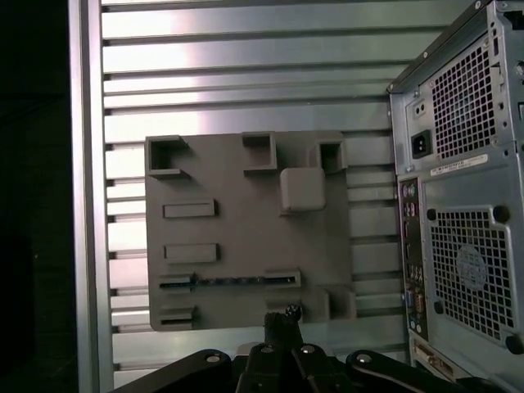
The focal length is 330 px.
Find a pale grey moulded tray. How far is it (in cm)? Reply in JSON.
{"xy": [238, 230], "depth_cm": 34.7}
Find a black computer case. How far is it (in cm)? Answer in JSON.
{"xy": [458, 164], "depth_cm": 24.4}
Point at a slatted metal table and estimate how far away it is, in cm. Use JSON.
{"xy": [246, 91], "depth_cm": 36.3}
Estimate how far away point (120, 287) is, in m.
0.350
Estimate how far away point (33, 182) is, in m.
1.160
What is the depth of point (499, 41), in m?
0.198
